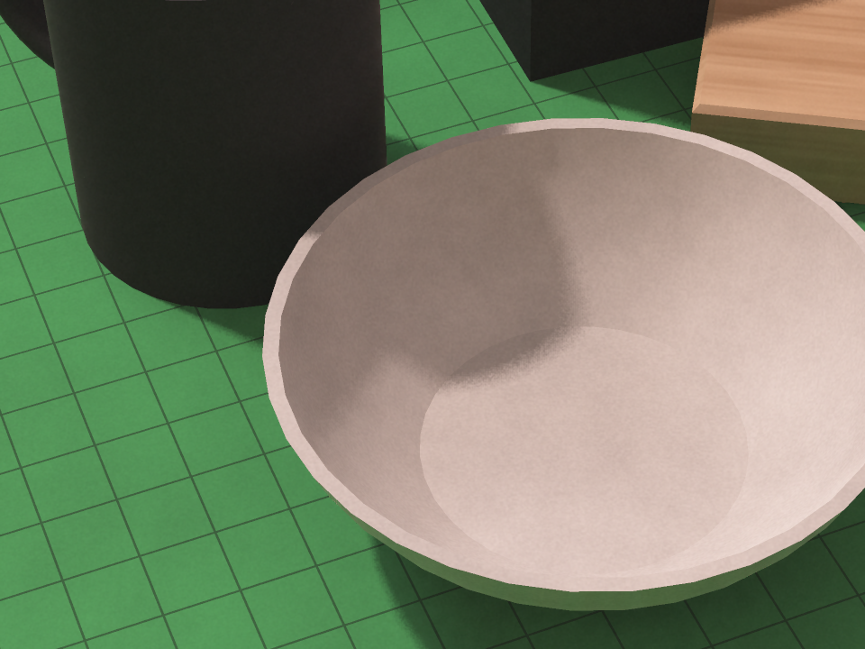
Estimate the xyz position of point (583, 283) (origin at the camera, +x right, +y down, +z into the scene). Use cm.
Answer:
(3.1, -0.8, 49.7)

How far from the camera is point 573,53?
0.554m

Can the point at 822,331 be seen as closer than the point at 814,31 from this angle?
Yes

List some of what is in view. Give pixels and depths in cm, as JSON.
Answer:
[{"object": "bowl", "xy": [578, 361], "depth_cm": 48.9}]

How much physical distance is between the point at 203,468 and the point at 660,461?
9.0 centimetres

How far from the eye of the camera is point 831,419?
18.11 inches

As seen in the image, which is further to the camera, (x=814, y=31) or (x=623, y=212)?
(x=814, y=31)

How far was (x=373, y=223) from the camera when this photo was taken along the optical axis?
48.1 centimetres

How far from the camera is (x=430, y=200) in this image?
48.8cm

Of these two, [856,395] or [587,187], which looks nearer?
[856,395]

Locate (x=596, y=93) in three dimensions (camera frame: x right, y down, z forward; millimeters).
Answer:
(37, -53, 552)

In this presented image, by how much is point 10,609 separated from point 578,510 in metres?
0.109

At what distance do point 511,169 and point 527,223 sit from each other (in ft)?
0.039

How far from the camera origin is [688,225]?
0.492m

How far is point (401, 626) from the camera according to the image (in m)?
0.449

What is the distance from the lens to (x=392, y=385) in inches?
18.84

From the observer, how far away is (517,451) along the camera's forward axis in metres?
0.472

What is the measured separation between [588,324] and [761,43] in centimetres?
7.9
